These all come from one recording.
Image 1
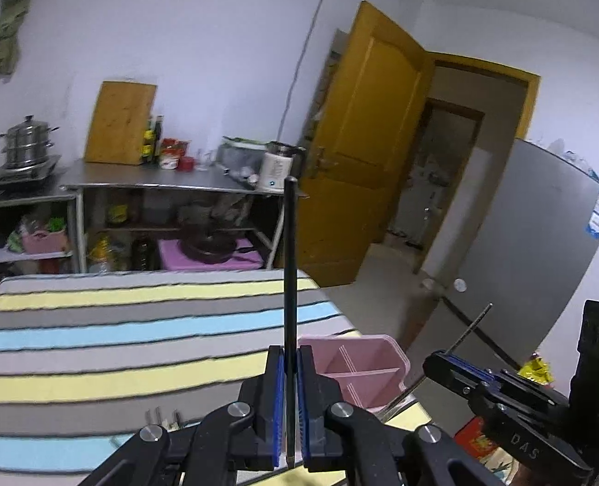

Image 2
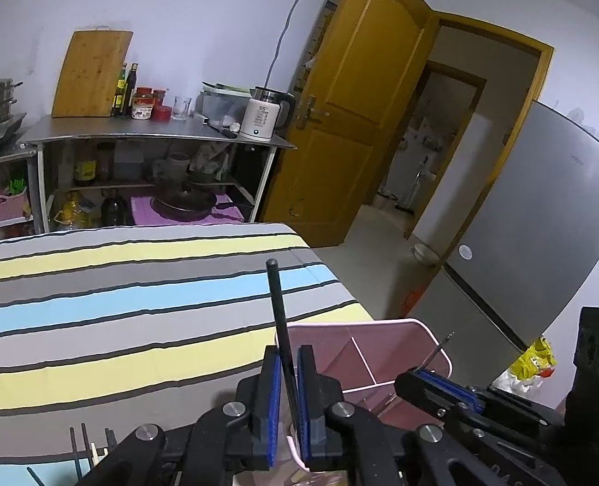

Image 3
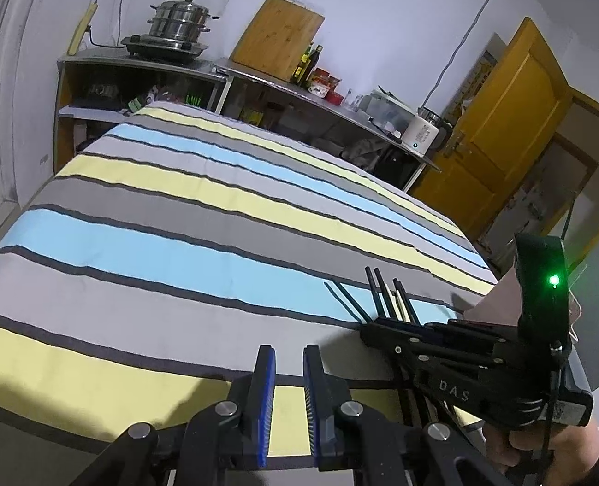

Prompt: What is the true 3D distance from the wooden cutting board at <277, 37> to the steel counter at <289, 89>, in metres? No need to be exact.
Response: 0.4 m

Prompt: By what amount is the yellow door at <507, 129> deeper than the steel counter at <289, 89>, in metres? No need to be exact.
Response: 0.2 m

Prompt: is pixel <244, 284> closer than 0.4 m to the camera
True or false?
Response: True

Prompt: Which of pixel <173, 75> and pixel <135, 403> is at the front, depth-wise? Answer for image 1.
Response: Pixel <135, 403>

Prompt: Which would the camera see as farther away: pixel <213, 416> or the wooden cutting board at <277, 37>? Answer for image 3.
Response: The wooden cutting board at <277, 37>

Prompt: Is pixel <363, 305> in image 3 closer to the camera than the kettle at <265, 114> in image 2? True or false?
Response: True

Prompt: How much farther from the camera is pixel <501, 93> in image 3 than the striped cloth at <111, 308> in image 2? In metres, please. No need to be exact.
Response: 0.9 m

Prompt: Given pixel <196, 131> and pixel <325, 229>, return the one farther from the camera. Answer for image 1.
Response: Pixel <325, 229>

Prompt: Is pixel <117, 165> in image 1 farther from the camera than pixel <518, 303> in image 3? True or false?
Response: True

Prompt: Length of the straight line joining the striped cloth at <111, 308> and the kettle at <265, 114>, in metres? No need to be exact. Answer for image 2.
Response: 1.0 m

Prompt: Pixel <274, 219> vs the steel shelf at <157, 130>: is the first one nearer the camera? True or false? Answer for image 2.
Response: False

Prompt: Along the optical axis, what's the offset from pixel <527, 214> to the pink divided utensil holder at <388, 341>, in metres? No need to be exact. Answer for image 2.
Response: -0.5 m

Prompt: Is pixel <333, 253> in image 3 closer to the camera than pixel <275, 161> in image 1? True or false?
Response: True

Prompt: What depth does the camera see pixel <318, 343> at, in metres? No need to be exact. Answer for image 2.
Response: 0.2 m

